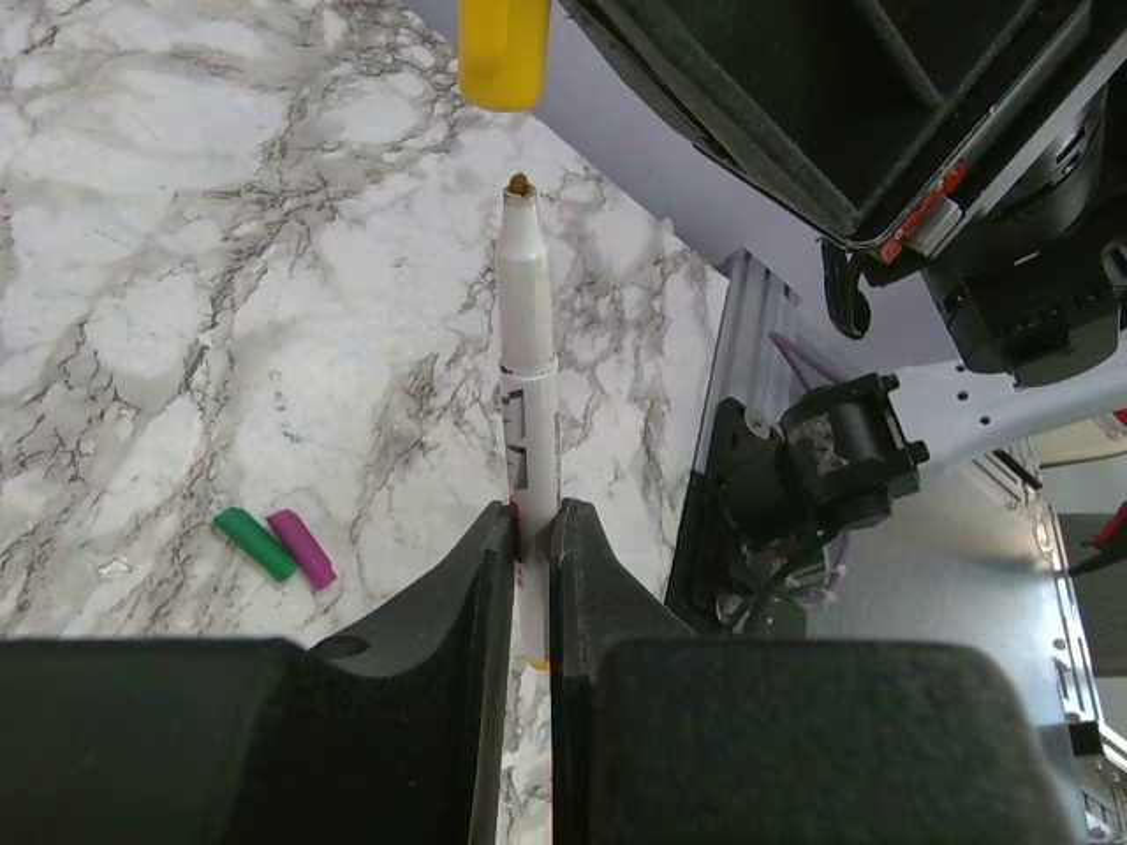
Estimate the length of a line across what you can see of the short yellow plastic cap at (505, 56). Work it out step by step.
Real span ≈ 1.1 cm
Opposite edges: (458, 56), (546, 56)
Apparent span = 546 − 458 = 88 px
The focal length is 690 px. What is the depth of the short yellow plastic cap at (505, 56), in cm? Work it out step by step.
Distance = focal length × real span / apparent span = 690 × 1.1 / 88 = 8.6 cm
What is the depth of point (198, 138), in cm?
39.6
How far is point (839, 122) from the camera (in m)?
0.11
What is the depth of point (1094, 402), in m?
0.36
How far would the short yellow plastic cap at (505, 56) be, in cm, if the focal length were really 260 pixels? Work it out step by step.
Distance = focal length × real span / apparent span = 260 × 1.1 / 88 = 3.2 cm
